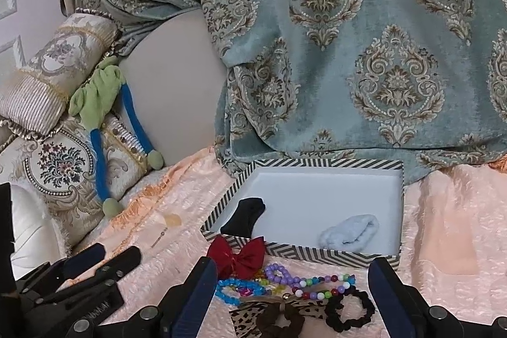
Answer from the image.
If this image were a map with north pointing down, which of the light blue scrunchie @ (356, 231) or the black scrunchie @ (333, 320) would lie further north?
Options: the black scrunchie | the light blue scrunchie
the black scrunchie
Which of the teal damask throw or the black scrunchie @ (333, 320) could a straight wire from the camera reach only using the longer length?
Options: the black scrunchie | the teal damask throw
the teal damask throw
